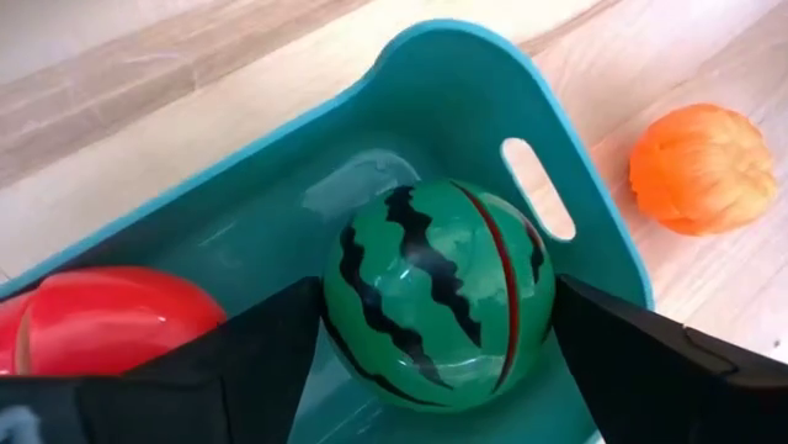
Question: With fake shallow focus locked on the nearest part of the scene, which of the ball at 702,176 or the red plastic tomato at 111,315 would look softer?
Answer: The ball.

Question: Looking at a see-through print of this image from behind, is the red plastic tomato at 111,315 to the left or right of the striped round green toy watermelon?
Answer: Right.

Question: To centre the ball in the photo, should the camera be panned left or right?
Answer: Right.

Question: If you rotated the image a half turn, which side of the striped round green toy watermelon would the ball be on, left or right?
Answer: Left.

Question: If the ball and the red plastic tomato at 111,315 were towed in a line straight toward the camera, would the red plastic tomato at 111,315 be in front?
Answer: Yes.

